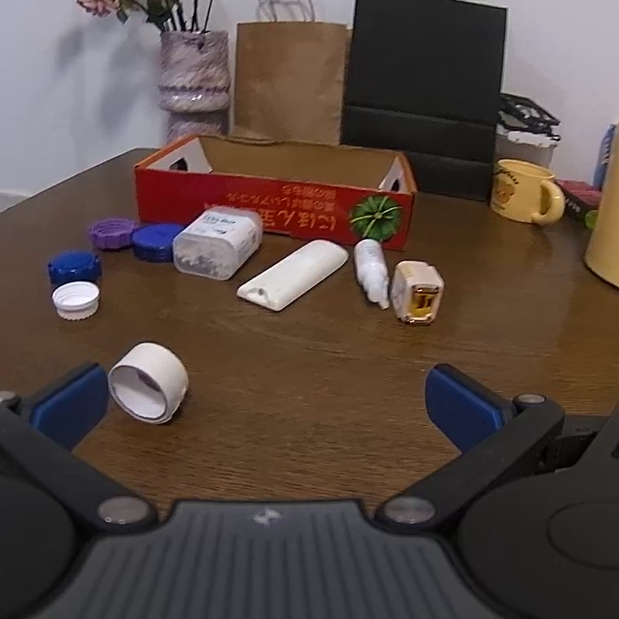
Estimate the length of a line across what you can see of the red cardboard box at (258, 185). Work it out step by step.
Physical span ≈ 32.7 cm
Edge pixels: (135, 173), (412, 202)
Span in pixels = √((412 - 135)² + (202 - 173)²) = 279 px
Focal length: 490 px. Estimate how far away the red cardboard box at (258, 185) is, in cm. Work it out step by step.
Distance = focal length · physical span / span in pixels = 490 · 32.7 / 279 = 57.4 cm
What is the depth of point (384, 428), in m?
0.295
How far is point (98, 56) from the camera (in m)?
0.968
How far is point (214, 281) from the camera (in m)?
0.466
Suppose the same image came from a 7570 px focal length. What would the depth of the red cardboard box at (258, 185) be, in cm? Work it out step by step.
Distance = focal length · physical span / span in pixels = 7570 · 32.7 / 279 = 887.2 cm
